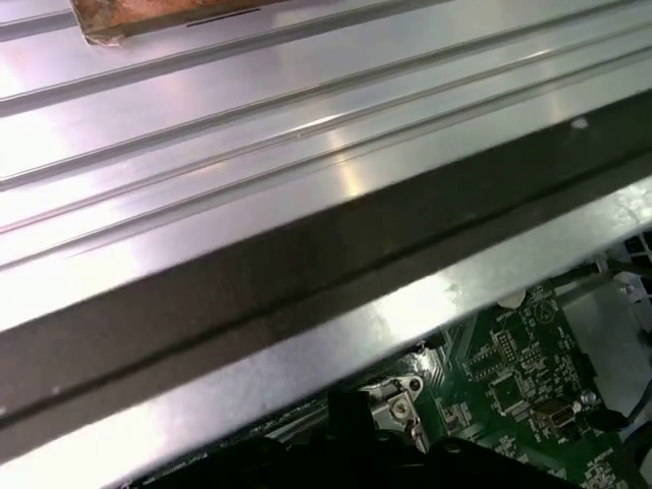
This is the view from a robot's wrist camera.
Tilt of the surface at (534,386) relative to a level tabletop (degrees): 1
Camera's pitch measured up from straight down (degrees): 15
